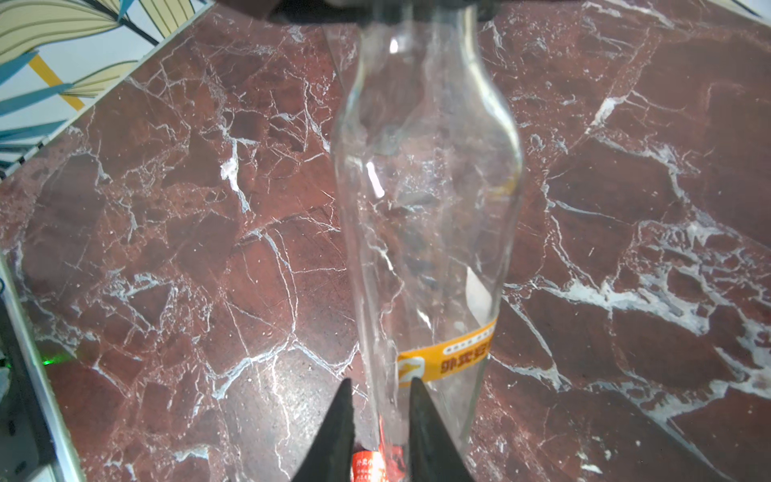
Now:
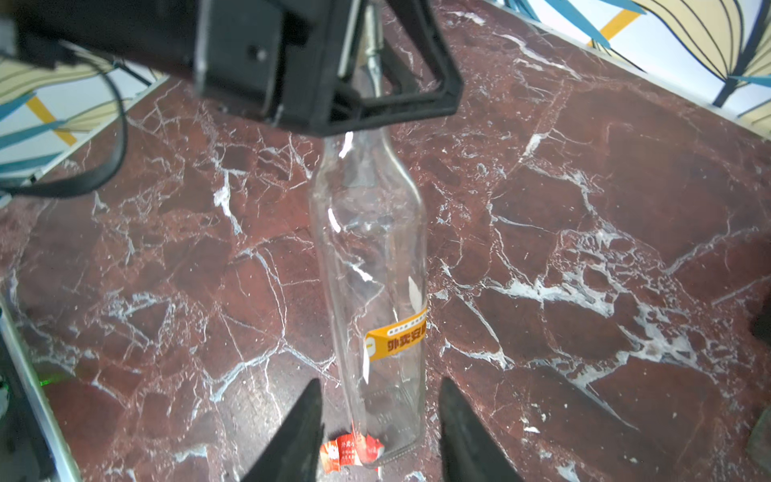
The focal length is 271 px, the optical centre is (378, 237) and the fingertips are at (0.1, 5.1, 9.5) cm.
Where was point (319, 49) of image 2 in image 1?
out of view
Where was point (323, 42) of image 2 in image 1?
out of view
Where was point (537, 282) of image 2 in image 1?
[605, 285]
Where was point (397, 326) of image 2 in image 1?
[458, 342]
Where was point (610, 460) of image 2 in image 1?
out of view
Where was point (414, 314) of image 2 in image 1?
[480, 326]
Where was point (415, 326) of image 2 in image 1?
[481, 342]
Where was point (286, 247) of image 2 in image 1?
[298, 229]
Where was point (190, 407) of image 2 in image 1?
[192, 402]
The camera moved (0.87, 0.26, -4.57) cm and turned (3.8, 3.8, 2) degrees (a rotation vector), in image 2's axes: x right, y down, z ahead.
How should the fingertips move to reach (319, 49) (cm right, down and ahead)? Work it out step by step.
In image 1: out of view, so can't triangulate
Depth ≈ 8.0 cm
Right of the camera ≈ -1.8 cm
Down from the camera ≈ -5.2 cm
Offset = (right, down, depth) − fingertips = (-1.8, -5.2, 8.0) − (0.1, 5.1, 9.5) = (-1.9, -10.3, -1.5) cm
Is that point where the fingertips would close? no
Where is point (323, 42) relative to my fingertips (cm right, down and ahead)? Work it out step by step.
In image 1: out of view, so can't triangulate
Depth ≈ 8.0 cm
Right of the camera ≈ -1.6 cm
Down from the camera ≈ -5.4 cm
Offset = (right, down, depth) − fingertips = (-1.6, -5.4, 8.0) − (0.1, 5.1, 9.5) = (-1.7, -10.5, -1.5) cm
Is that point where the fingertips would close? no
